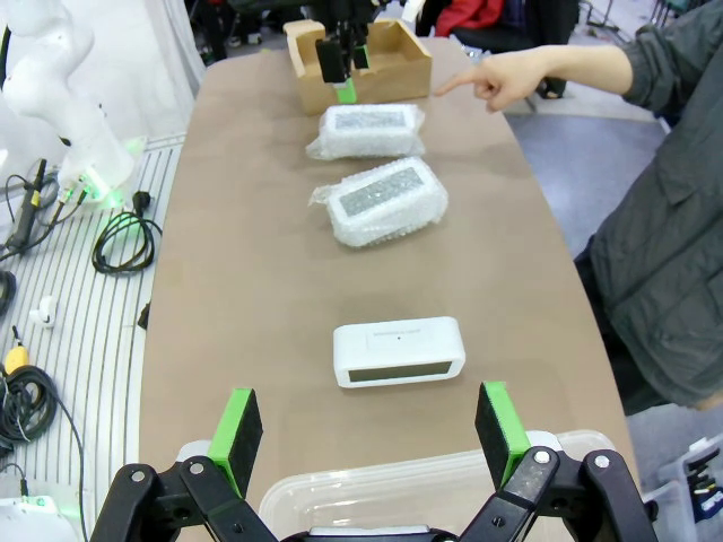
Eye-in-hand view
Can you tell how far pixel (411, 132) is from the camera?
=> Roughly 23.7 inches.
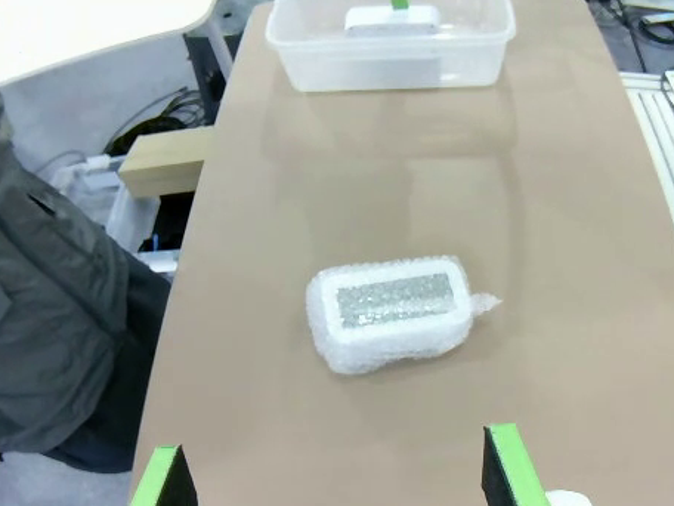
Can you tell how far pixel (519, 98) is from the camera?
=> Roughly 27.5 inches.
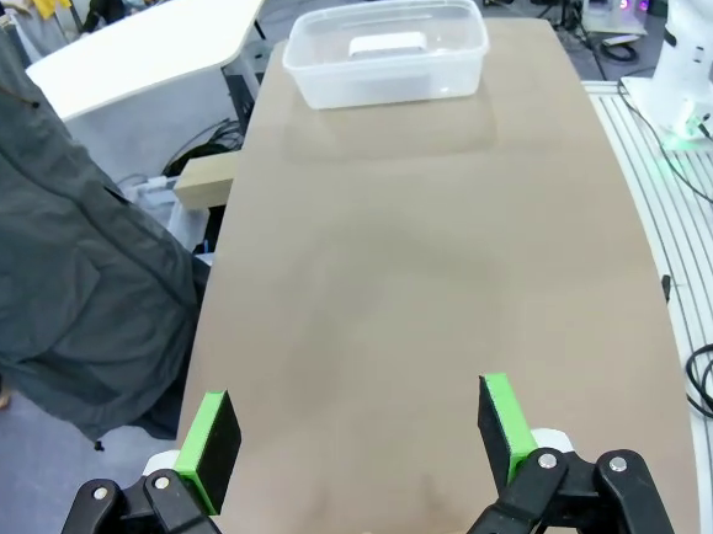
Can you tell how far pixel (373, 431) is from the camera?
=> Roughly 17.9 inches.
